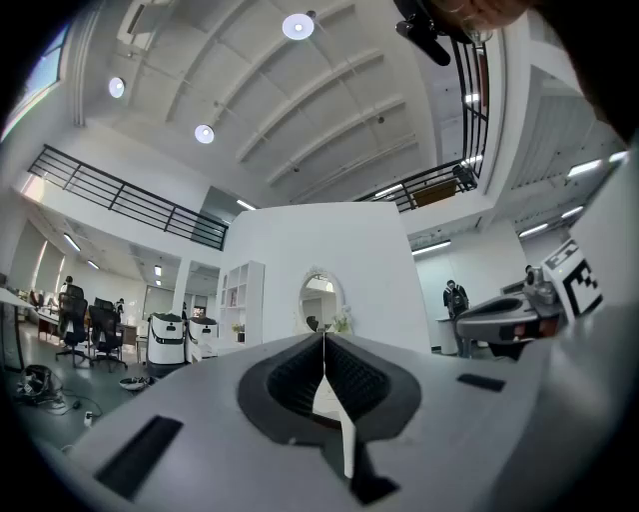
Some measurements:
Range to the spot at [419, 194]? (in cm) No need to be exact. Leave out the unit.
288
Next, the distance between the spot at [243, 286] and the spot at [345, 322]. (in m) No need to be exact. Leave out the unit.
1.57
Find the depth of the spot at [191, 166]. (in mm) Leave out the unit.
3174
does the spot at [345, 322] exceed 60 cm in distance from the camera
yes
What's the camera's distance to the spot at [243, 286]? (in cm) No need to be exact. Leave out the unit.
197
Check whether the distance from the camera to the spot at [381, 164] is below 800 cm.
yes
